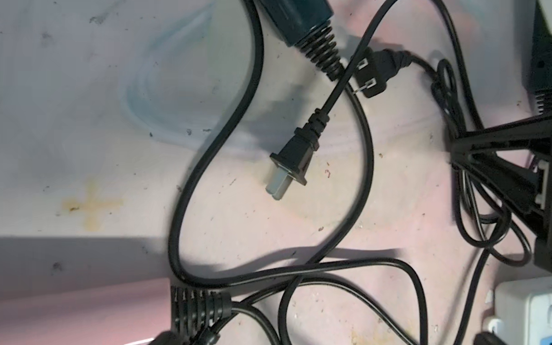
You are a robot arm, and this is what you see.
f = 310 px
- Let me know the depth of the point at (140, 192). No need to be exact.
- roughly 7in
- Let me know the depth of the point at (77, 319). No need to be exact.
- roughly 5in
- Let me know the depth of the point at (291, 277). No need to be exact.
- roughly 7in
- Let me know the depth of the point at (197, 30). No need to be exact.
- roughly 7in
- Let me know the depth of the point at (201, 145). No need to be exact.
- roughly 7in
